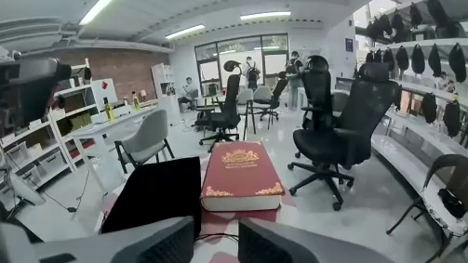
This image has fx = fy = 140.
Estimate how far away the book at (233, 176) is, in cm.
33.1
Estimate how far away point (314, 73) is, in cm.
105.6
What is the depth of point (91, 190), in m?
1.444
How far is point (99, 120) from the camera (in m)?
1.025
